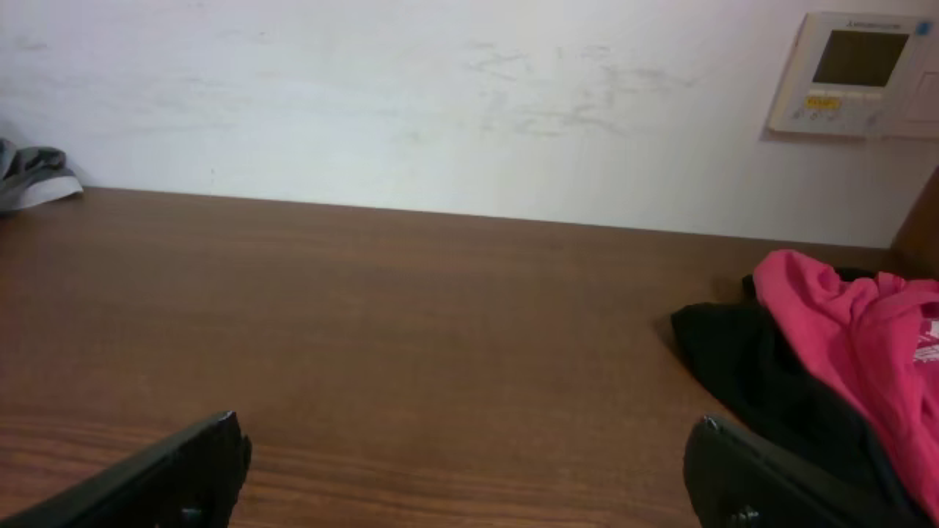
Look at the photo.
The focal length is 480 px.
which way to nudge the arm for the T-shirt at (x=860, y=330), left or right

Right

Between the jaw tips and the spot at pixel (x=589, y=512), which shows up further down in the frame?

The spot at pixel (x=589, y=512)

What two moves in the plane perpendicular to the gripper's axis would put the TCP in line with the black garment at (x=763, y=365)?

Right: 21.9 centimeters and down: 14.4 centimeters

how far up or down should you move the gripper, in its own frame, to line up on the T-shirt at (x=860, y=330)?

Down: 12.6 centimeters

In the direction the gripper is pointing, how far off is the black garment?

Roughly 21.6 centimeters

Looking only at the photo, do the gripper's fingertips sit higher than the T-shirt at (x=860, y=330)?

No

